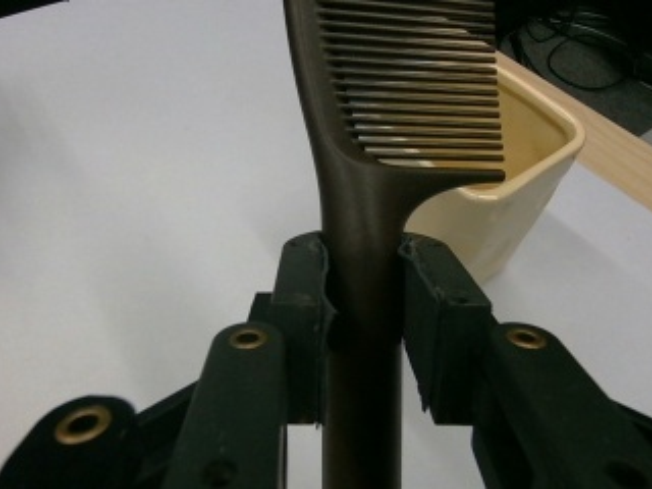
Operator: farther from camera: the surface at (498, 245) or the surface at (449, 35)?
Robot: surface at (498, 245)
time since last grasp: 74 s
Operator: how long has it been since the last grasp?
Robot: it's been 74 seconds since the last grasp.
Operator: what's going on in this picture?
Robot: a dark gripper is holding a comb upright by its handle over a white surface, with a cream container behind it.
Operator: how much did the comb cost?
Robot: i can't tell what it cost from a photo.
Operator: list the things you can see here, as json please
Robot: ["comb", "gripper", "cream container", "white surface", "cables"]
